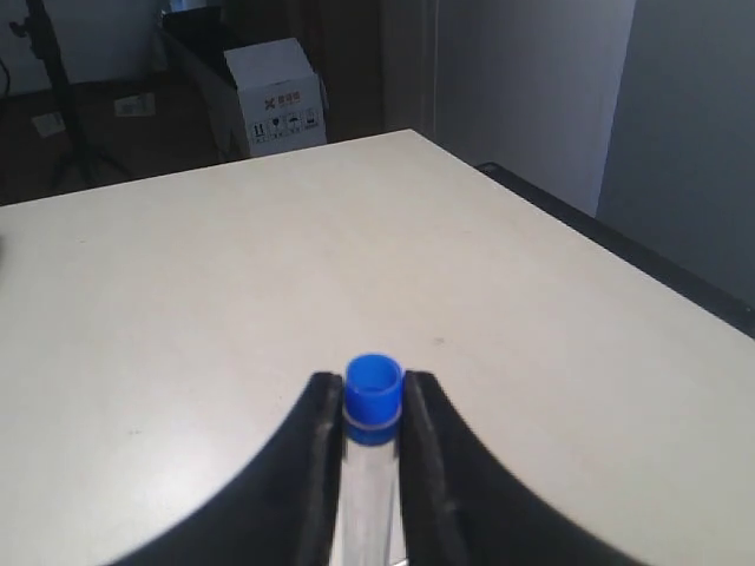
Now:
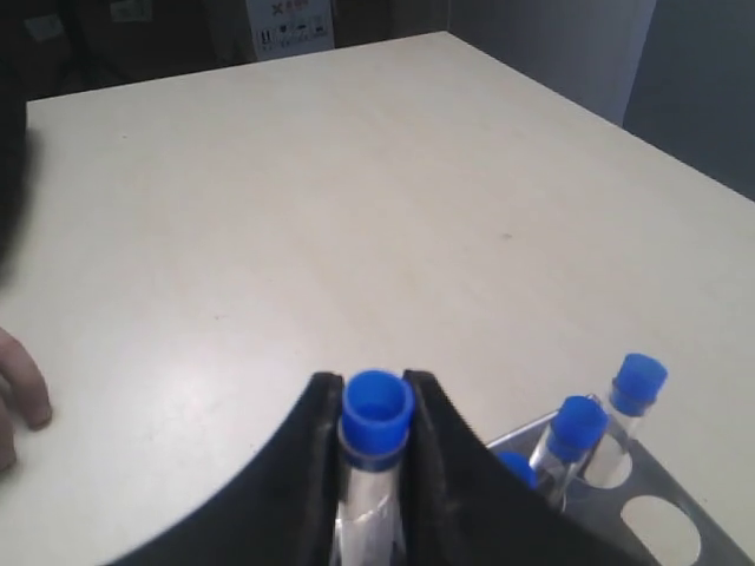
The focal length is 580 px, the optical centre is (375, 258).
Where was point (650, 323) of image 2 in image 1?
[572, 437]
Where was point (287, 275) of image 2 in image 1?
[214, 385]
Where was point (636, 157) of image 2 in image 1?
[578, 257]
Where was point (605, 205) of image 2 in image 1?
[542, 308]
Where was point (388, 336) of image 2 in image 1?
hidden
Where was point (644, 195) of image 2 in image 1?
[582, 297]
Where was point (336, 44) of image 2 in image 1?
[327, 136]
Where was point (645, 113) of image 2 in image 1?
[615, 202]
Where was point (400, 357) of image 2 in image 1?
hidden
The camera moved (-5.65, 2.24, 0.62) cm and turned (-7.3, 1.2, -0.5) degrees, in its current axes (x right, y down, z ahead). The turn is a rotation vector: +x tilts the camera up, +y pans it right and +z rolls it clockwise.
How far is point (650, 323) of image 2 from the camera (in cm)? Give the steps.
Same point in image 1: (572, 437)
Lens distortion: small
Corrected for the turn = (572, 437) rotated by (7.3, -1.2, 0.5) degrees = (552, 359)
Disparity in x = 552 - 650 = -98 px
Pixels from centre = 552 - 375 = 177 px
Depth = (focal length * move right - pixels from centre * move ahead) / disparity = (580 * (-5.65) - 177 * 0.62) / (-98) = (-3277 - 109.74) / (-98) = -3386.74 / (-98) = 34.6 cm
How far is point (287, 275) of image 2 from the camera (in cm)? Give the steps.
Same point in image 1: (214, 385)
Lens distortion: small
Corrected for the turn = (214, 385) rotated by (7.3, -1.2, 0.5) degrees = (203, 308)
Disparity in x = 203 - 287 = -84 px
Pixels from centre = 203 - 375 = -172 px
Depth = (focal length * move right - pixels from centre * move ahead) / disparity = (580 * (-5.65) - (-172) * 0.62) / (-84) = (-3277 - (-106.64)) / (-84) = -3170.36 / (-84) = 37.7 cm
